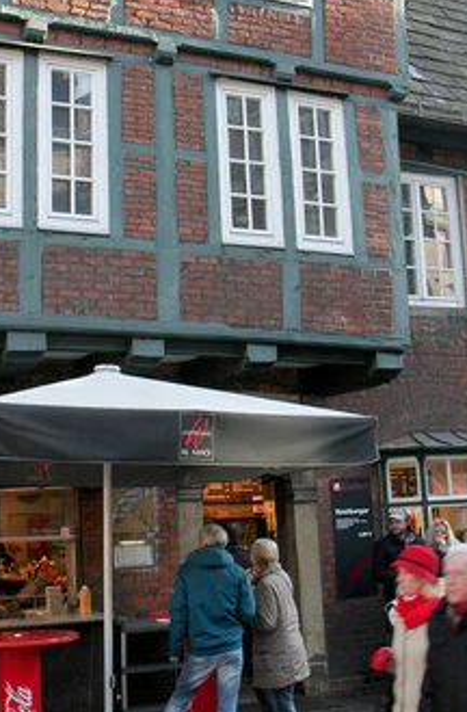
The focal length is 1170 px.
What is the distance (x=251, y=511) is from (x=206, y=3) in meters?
5.67

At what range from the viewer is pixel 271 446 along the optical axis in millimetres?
8265

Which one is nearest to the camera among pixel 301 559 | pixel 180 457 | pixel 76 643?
pixel 180 457

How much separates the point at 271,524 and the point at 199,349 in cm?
301

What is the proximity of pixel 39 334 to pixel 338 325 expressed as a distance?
3129 mm

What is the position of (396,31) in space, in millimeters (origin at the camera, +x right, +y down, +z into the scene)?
(1800, -3575, 12715)

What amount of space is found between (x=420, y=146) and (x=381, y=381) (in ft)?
11.3

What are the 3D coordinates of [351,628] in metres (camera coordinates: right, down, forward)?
(1.27, 2.92, 12.66)

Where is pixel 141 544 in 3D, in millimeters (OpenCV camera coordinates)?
(-907, 1857, 11660)

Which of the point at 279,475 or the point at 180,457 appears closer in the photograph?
the point at 180,457

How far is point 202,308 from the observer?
11006 millimetres

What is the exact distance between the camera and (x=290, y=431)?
836 cm

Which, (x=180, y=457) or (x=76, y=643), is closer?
(x=180, y=457)

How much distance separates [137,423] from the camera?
7858 mm

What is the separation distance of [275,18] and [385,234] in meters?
2.51

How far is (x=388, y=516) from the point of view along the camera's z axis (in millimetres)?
13073

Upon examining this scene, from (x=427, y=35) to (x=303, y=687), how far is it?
28.9 feet

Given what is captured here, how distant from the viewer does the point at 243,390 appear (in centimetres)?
1225

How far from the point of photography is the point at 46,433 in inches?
298

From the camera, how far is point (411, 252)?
45.8 ft

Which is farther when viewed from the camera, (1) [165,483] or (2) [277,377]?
(2) [277,377]

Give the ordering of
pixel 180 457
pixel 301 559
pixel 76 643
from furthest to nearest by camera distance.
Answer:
pixel 301 559
pixel 76 643
pixel 180 457

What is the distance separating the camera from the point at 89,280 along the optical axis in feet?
34.4
